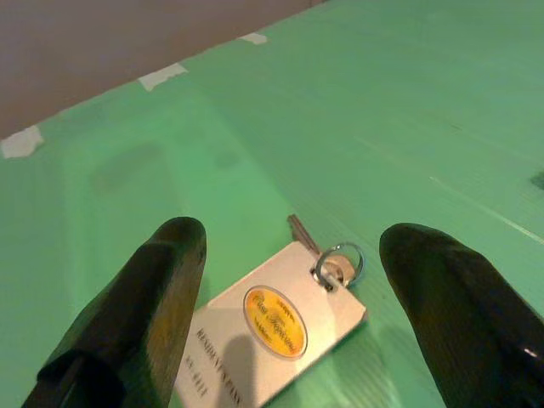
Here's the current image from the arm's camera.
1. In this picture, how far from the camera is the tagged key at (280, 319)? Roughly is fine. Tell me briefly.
It's 0.15 metres away.
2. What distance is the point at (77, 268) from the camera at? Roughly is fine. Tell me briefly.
About 0.20 metres.
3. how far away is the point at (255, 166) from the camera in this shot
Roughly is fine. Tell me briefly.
The depth is 0.24 metres.
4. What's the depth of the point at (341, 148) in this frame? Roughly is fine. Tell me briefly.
Close to 0.24 metres.
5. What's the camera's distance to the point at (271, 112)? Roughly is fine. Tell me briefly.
0.28 metres from the camera.
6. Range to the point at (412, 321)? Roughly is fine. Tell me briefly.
Close to 0.09 metres.
